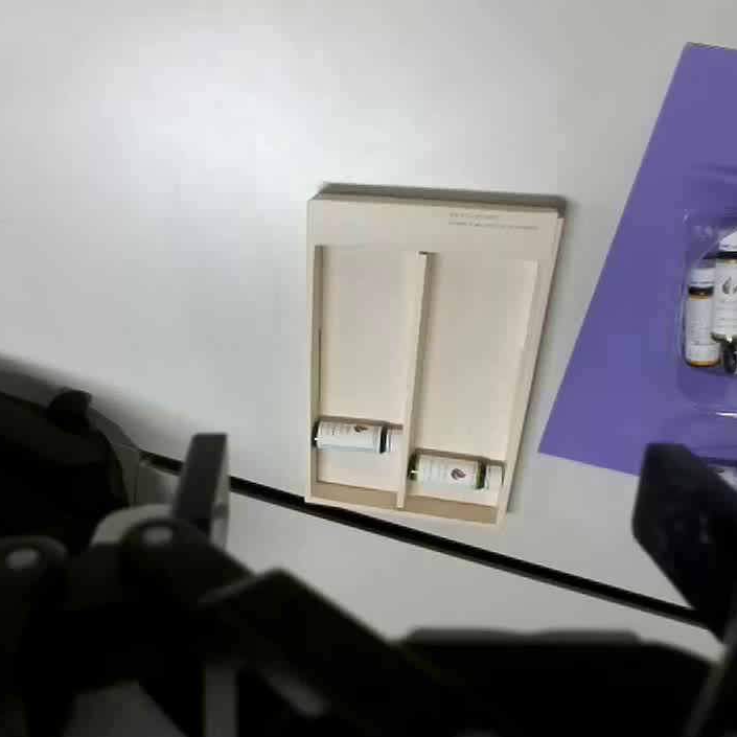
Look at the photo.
range to the purple sheet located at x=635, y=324 - 59.4 cm
the light wooden tray width across - 18.8 cm
